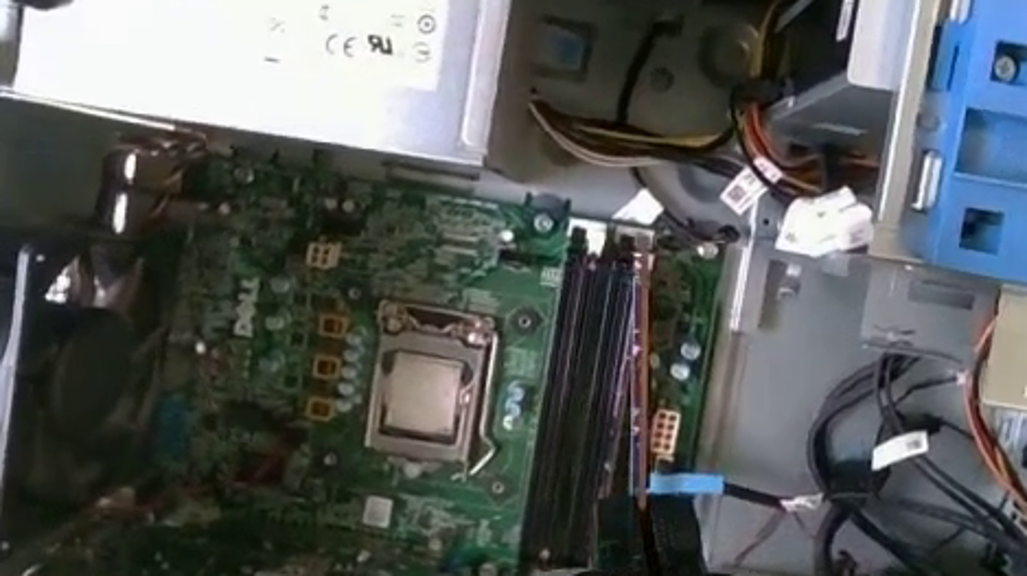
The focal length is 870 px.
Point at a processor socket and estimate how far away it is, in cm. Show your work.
Location: (430, 395)
Edge pixels: (420, 461), (439, 309)
Size in the image = sqrt((439 - 420)^2 + (461 - 309)^2) = 153 px
True size: about 6.7 cm
Distance = focal length * true size / size in the image = 870 * 6.7 / 153 = 38.1 cm
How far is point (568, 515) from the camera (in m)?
0.376
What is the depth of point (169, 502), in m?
0.383
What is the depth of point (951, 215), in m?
0.220
